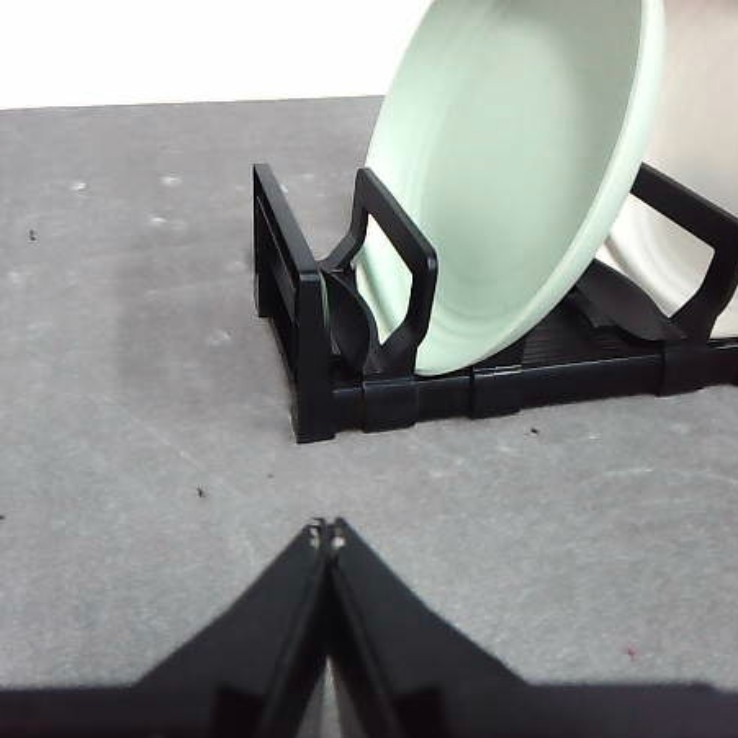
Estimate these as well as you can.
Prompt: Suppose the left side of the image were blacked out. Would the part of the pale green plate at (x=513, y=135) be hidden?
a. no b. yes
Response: a. no

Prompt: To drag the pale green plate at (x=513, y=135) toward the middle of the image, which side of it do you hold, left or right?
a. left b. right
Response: a. left

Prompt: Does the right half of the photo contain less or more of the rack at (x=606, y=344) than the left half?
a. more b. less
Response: a. more

